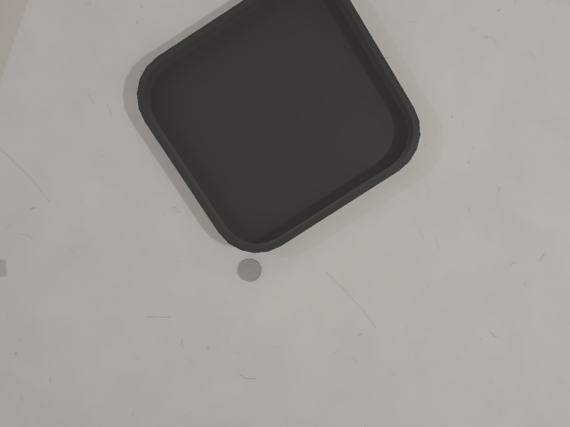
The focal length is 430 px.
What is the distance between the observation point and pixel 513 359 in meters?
0.425

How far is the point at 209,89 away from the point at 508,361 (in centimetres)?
39.7

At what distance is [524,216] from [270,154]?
10.01 inches

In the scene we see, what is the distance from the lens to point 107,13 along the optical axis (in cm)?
39.0

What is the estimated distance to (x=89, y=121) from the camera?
1.307ft

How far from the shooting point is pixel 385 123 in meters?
0.399

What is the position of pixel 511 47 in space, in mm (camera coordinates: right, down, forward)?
(214, -156, 397)

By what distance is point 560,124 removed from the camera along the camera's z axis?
404 millimetres

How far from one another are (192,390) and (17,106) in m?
0.316

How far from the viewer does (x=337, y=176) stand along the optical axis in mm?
403

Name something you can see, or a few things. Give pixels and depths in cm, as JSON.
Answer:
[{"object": "tray", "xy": [278, 116], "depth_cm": 39.7}, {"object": "coin", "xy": [249, 269], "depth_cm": 41.1}]

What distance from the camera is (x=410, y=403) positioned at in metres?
0.428

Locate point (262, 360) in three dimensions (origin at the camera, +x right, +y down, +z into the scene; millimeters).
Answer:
(-22, 145, 422)

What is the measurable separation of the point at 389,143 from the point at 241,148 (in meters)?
0.139

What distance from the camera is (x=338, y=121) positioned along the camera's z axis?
398mm
